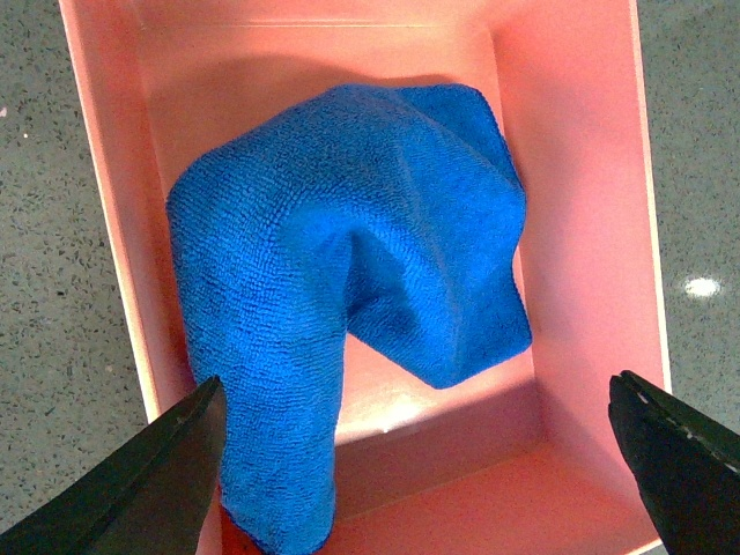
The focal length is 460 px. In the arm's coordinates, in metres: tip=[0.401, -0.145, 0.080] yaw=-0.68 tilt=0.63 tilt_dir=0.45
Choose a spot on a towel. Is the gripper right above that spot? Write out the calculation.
Towel: pixel (337, 266)
Spot straight below the gripper: (320, 344)
Gap right in the picture: about 0.007 m
Gap up in the picture: about 0.033 m
Picture right, in the arm's axes = (cos(yaw), sin(yaw)) = (cos(-0.68), sin(-0.68)) = (0.778, -0.629)
Picture up, in the arm's axes = (-sin(yaw), cos(yaw)) = (0.629, 0.778)
Move = gap right * picture right + gap up * picture up = 0.007 * (0.778, -0.629) + 0.033 * (0.629, 0.778) = (0.026, 0.021) m
New position = tip + move = (0.401, -0.145) + (0.026, 0.021) = (0.427, -0.124) m
Distance to move = sqrt(0.026^2 + 0.021^2) = 0.033 m
Lined up (within 0.02 m)? 0.033 >= 0.02, so no
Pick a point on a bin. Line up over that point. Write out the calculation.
Bin: pixel (578, 208)
Spot straight below the gripper: (320, 344)
Gap right in the picture: about 0.145 m
Gap up in the picture: about 0.071 m
Picture right, in the arm's axes = (cos(yaw), sin(yaw)) = (cos(-0.68), sin(-0.68)) = (0.778, -0.629)
Picture up, in the arm's axes = (-sin(yaw), cos(yaw)) = (0.629, 0.778)
Move = gap right * picture right + gap up * picture up = 0.145 * (0.778, -0.629) + 0.071 * (0.629, 0.778) = (0.157, -0.036) m
New position = tip + move = (0.401, -0.145) + (0.157, -0.036) = (0.558, -0.181) m
Distance to move = sqrt(0.157^2 + (-0.036)^2) = 0.161 m
Already lined up (within 0.02 m)? 0.161 >= 0.02, so no
